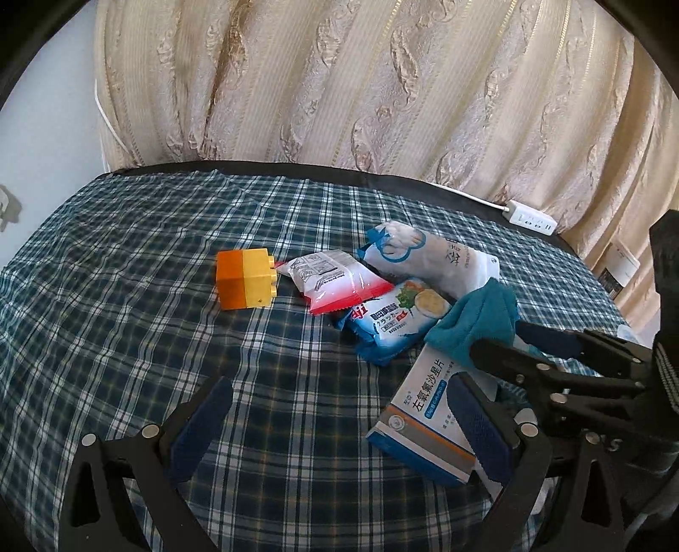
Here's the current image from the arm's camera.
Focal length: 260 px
* **camera range to the spot at x=469, y=314 (mm):** 146
* **sensor-to-spot at x=562, y=269 distance (mm):** 374
* **the spot at x=135, y=249 camera range (mm):** 208
* **the spot at x=240, y=183 z-depth (mm):** 343
